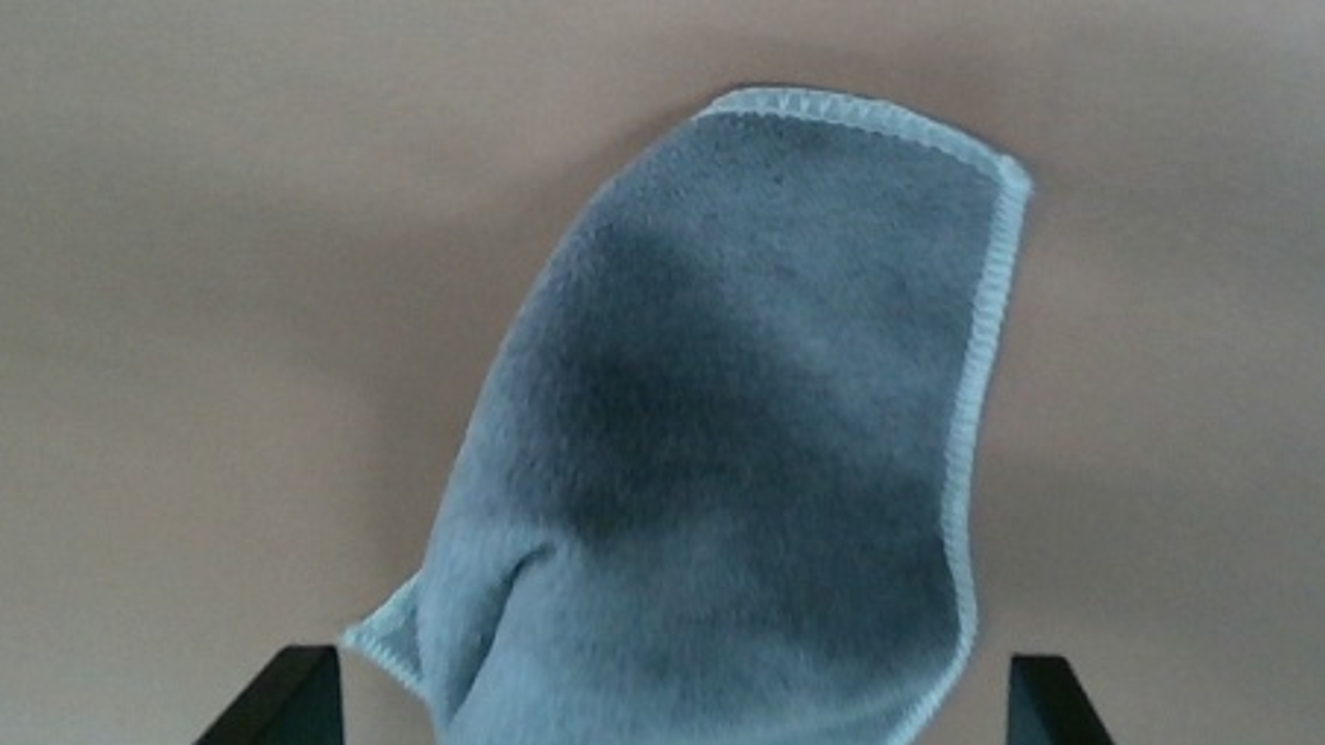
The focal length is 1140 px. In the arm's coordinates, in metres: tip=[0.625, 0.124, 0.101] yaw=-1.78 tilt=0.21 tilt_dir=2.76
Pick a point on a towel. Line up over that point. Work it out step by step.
Towel: pixel (740, 494)
Spot straight below the gripper: (720, 413)
Gap right in the picture ≈ 0.004 m
Gap up in the picture ≈ -0.018 m
Picture right, in the arm's axes = (cos(yaw), sin(yaw)) = (cos(-1.78), sin(-1.78)) = (-0.208, -0.978)
Picture up, in the arm's axes = (-sin(yaw), cos(yaw)) = (0.978, -0.208)
Move = gap right × picture right + gap up × picture up = 0.004 × (-0.208, -0.978) + (-0.018) × (0.978, -0.208) = (-0.018, 0.000) m
Goal = tip + move = (0.625, 0.124) + (-0.018, 0.000) = (0.607, 0.124) m
Distance to move = √((-0.018)² + 0.000²) = 0.018 m
Lined up before the move (within 0.02 m)? 0.018 < 0.02, so yes
